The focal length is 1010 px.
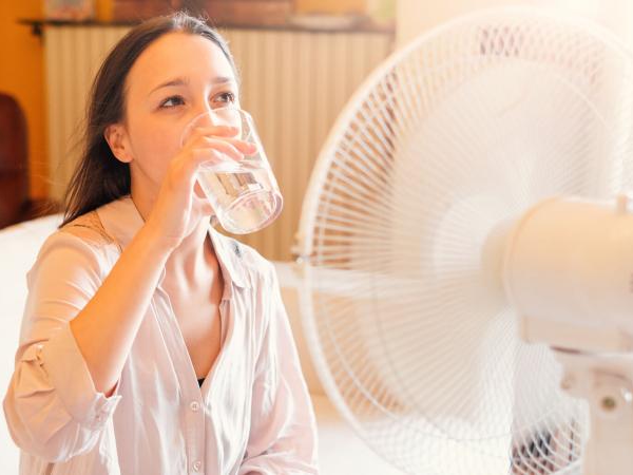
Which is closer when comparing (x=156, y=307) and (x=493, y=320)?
(x=493, y=320)

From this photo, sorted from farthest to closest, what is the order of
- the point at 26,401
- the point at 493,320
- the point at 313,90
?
the point at 313,90 → the point at 26,401 → the point at 493,320

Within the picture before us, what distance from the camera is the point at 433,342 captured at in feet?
2.63

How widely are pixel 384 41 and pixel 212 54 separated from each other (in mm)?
1990

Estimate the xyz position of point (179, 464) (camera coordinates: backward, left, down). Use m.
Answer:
(-1.22, 0.17, 0.28)

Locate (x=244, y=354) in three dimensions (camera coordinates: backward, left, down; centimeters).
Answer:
(-132, 9, 15)

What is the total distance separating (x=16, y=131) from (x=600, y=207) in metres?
2.35

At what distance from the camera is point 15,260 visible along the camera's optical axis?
1606mm

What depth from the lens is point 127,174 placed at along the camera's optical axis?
1.37 meters

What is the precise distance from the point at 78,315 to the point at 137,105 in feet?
1.01

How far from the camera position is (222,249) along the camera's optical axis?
136 cm

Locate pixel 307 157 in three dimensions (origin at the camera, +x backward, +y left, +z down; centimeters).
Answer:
(-327, 3, -26)

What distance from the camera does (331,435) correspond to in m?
1.92

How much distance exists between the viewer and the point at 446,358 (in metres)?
0.81

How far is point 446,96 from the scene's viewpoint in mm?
813

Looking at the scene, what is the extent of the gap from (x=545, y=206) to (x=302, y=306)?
0.67ft

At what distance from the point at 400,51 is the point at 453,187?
0.12m

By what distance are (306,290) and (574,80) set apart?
29 cm

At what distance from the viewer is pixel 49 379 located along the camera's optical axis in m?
0.99

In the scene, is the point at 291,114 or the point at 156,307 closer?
the point at 156,307

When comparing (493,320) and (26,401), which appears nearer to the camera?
(493,320)

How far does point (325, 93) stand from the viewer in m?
3.19

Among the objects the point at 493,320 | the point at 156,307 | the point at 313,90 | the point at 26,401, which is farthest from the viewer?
the point at 313,90
